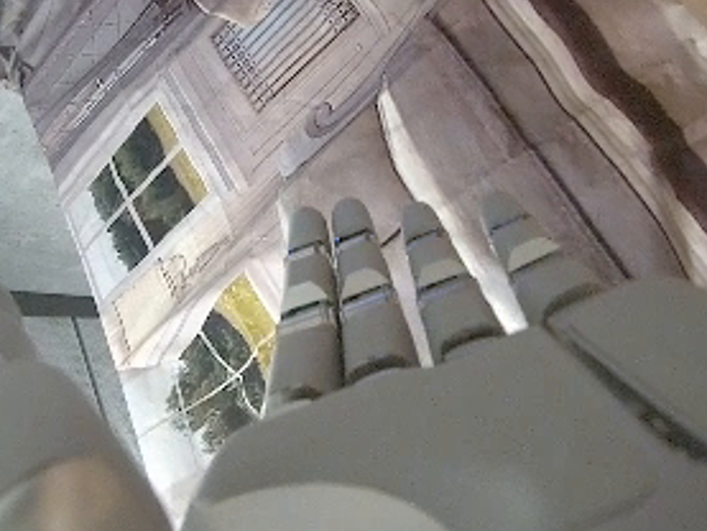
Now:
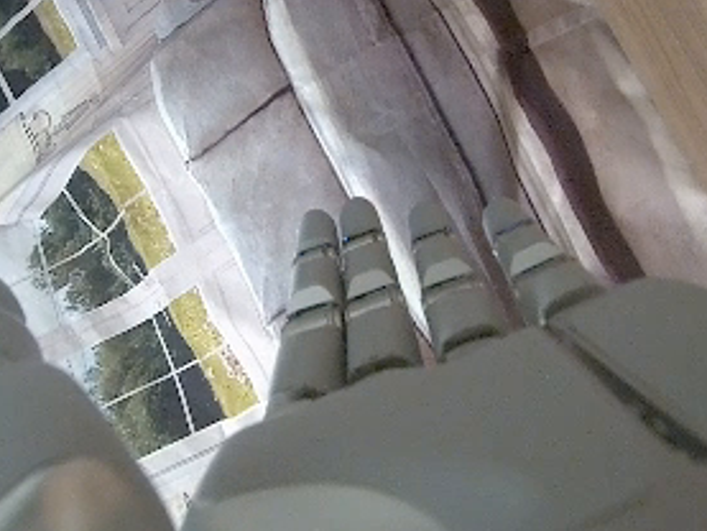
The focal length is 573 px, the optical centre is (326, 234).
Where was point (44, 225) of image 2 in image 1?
[182, 366]
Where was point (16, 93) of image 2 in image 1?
[155, 240]
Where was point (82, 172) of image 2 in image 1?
[217, 313]
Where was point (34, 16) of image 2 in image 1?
[170, 169]
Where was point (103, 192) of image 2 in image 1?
[236, 332]
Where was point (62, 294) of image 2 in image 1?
[199, 436]
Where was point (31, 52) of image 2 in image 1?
[168, 201]
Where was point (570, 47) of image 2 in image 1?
out of view
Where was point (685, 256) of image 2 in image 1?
out of view
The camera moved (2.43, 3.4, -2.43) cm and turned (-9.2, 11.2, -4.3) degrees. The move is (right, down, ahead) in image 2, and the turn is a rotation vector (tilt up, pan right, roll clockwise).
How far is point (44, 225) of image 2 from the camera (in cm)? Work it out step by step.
In image 1: (182, 366)
Lens distortion: small, but non-square pixels can throw off triangulation
Depth by eye ≈ 76.4 cm
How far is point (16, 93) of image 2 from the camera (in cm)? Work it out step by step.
In image 1: (155, 240)
Lens distortion: small, but non-square pixels can throw off triangulation
Depth by eye ≈ 80.0 cm
